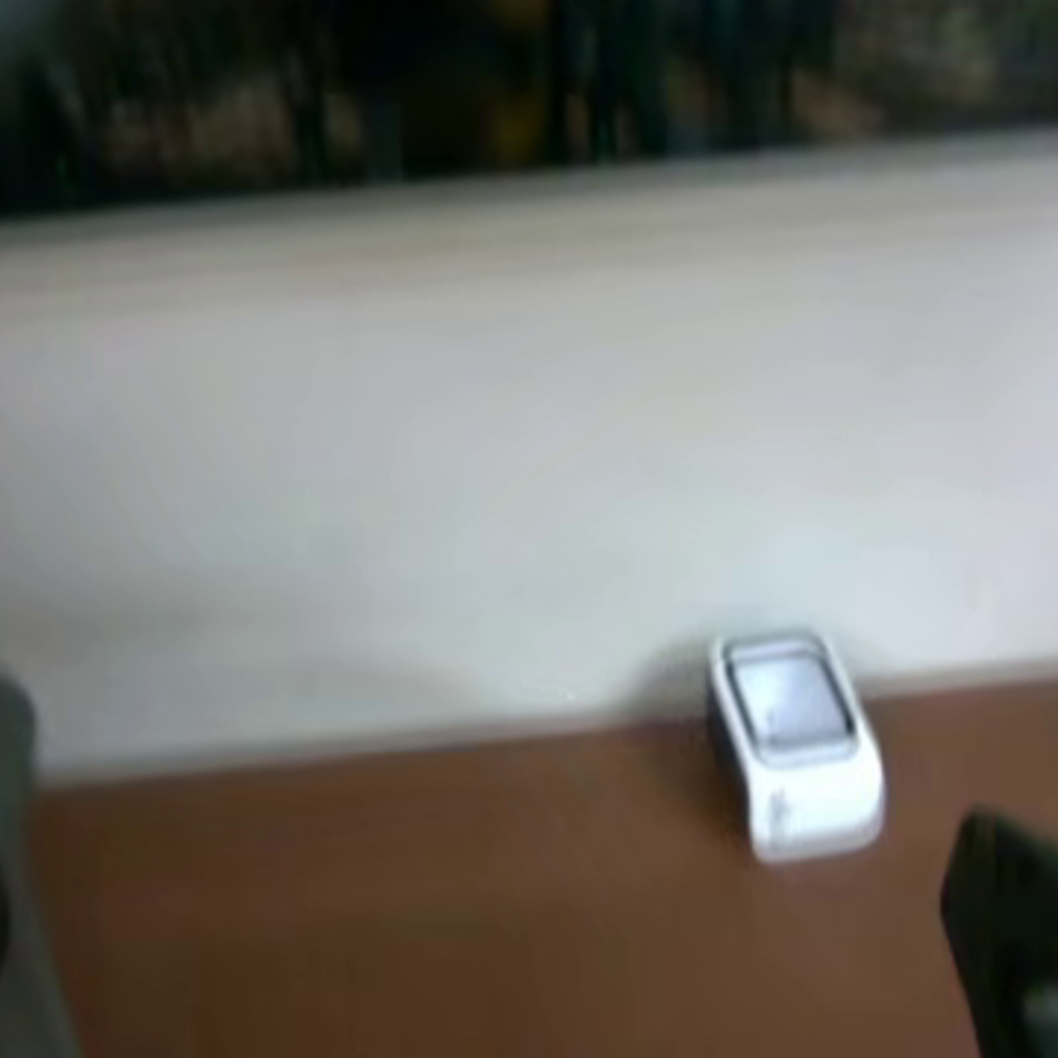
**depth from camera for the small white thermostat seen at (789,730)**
63.4 cm.

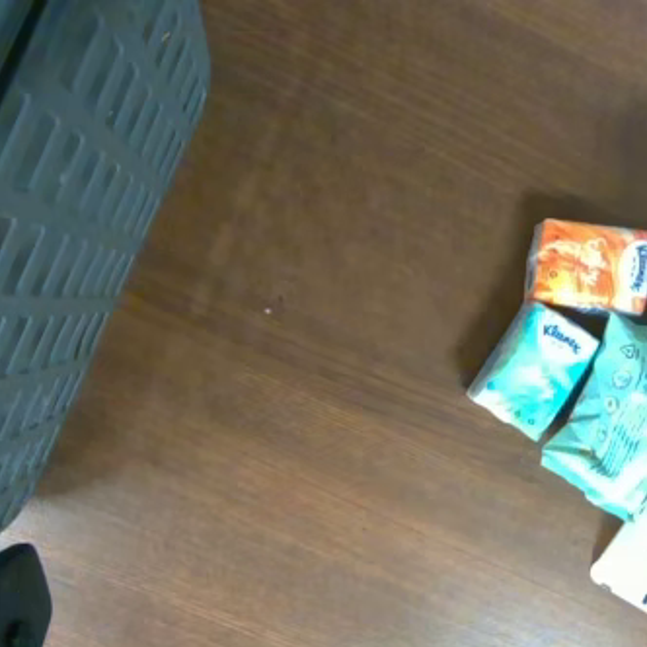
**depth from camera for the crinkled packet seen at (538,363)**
39.0 cm.

